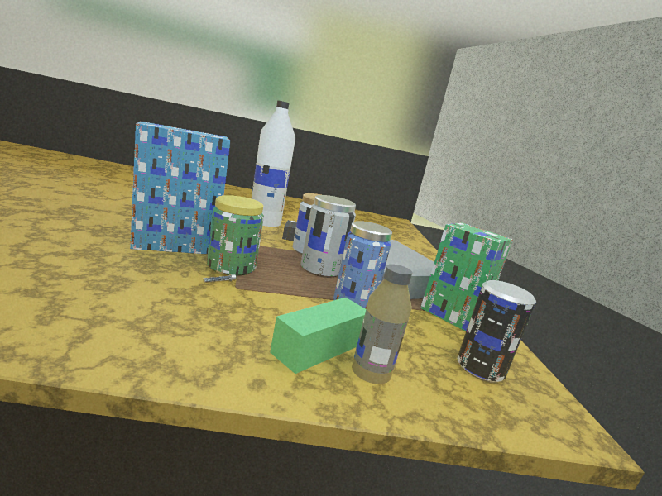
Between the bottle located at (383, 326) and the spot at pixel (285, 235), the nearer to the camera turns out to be the bottle located at (383, 326).
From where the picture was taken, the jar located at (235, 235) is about 0.623 m away.
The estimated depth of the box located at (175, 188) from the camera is 0.664 m.
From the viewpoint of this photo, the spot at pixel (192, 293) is 0.568 m away.
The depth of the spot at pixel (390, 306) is 0.420 m.
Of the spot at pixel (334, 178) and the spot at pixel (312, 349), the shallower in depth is the spot at pixel (312, 349).
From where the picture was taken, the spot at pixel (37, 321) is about 0.430 m away.
